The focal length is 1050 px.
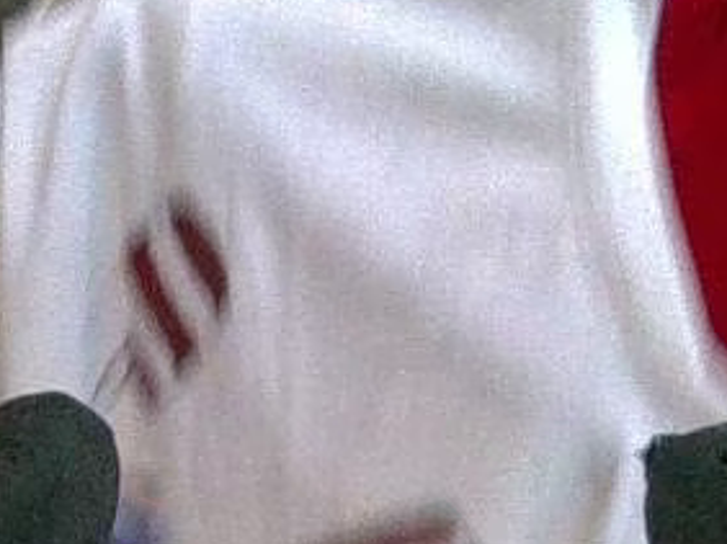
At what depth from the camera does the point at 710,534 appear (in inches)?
3.45

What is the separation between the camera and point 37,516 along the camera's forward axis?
76mm

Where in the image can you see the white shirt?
(439,320)

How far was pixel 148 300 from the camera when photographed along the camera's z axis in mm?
300

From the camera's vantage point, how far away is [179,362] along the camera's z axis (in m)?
0.285
